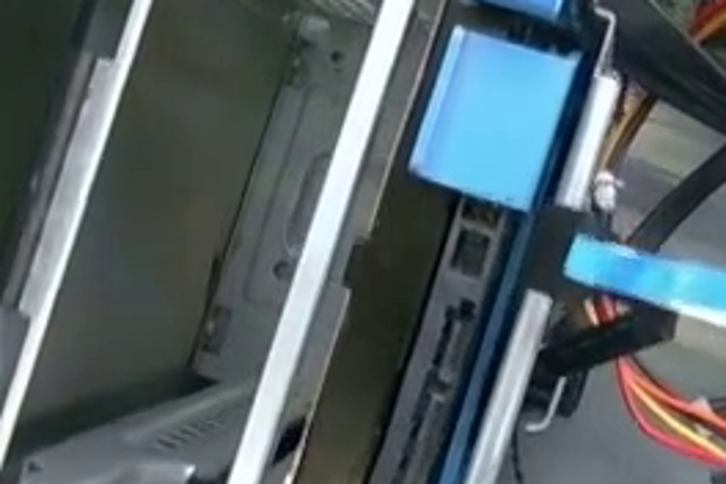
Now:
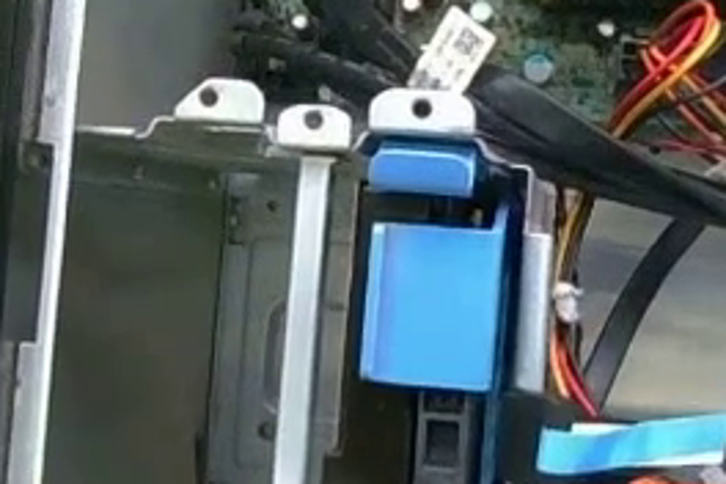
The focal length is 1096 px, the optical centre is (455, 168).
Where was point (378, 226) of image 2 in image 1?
[458, 32]
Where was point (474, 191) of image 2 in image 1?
[559, 15]
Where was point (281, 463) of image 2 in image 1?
[314, 236]
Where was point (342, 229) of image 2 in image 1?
[420, 38]
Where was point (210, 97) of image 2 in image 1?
out of view
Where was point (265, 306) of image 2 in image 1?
[307, 152]
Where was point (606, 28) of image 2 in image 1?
out of view
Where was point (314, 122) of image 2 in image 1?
out of view
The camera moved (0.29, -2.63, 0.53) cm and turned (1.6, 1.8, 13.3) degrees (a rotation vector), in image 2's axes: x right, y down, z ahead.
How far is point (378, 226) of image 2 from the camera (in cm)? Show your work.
Match in image 1: (458, 32)
Lens distortion: small
With the camera's turn undone = (458, 32) rotated by (-1.6, -1.8, -13.3) degrees = (396, 70)
Parallax in y = 70 - 226 = -156 px
Pixels from centre = 70 - 168 = -98 px
Depth = (focal length * move down - pixels from centre * move ahead) / parallax = (1096 * (-2.63) - (-98) * 0.53) / (-156) = (-2882.48 - (-51.94)) / (-156) = -2830.54 / (-156) = 18.1 cm
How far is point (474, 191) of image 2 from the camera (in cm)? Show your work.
Match in image 1: (559, 15)
Lens distortion: small
With the camera's turn undone = (559, 15) rotated by (-1.6, -1.8, -13.3) degrees = (490, 30)
Parallax in y = 30 - 191 = -161 px
Pixels from centre = 30 - 168 = -138 px
Depth = (focal length * move down - pixels from centre * move ahead) / parallax = (1096 * (-2.63) - (-138) * 0.53) / (-161) = (-2882.48 - (-73.14)) / (-161) = -2809.34 / (-161) = 17.4 cm
